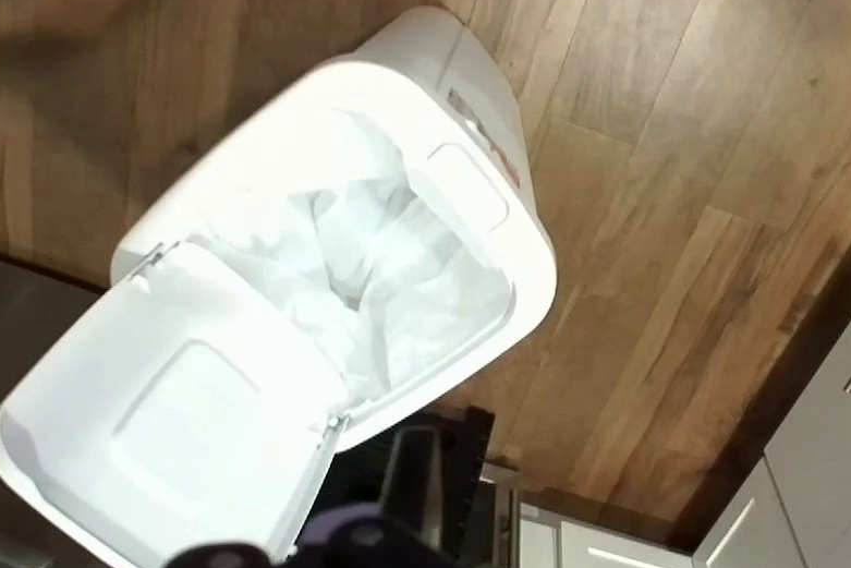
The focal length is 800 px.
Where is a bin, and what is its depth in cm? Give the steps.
Position in the image: (521, 266)
Opposite edges: (173, 186), (391, 426)
Apparent size = sqrt((391 - 173)^2 + (426 - 186)^2) = 324 px
Actual size ≈ 32.5 cm
Distance = focal length * actual size / apparent size = 800 * 32.5 / 324 = 80.2 cm
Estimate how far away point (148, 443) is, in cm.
69.8
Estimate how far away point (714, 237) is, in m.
1.312
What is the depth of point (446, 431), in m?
1.516
